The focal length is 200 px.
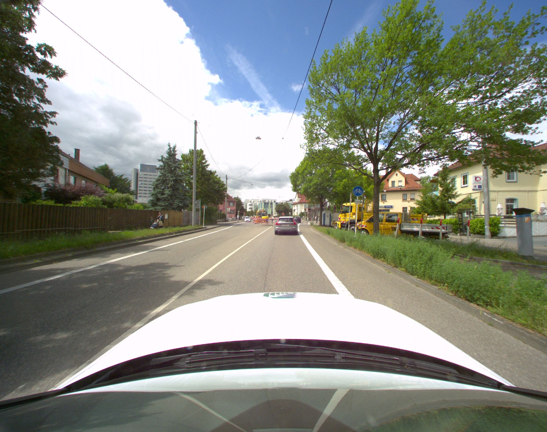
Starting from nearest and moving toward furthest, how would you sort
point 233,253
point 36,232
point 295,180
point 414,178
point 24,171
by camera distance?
point 36,232
point 233,253
point 24,171
point 295,180
point 414,178

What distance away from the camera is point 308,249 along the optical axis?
912cm

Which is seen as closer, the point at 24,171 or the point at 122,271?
the point at 122,271

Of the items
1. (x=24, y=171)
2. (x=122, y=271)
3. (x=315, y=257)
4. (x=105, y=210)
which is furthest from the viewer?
(x=105, y=210)

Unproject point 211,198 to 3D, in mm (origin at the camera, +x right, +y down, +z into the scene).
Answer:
(-10401, -2587, 32234)

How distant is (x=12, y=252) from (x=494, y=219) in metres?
24.2

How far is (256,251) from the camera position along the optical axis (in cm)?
880

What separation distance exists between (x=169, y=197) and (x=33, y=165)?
16.9 m

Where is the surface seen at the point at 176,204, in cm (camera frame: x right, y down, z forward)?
(-1266, -134, 2571)

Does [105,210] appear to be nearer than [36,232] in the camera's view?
No

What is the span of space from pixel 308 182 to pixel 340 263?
21.2 m

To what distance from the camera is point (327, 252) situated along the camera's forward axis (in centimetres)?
834

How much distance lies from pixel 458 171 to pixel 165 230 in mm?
30691

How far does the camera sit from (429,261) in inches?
181

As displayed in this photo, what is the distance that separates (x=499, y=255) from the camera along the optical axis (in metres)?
8.04

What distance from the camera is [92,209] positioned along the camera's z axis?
41.9 ft

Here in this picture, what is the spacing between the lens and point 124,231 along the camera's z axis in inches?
457

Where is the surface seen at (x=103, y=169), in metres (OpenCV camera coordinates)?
(-26.85, -6.92, 31.53)

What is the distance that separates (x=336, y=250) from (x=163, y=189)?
24934 mm

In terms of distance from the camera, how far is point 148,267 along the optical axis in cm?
621

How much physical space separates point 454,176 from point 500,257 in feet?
69.4

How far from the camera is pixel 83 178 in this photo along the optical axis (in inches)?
926
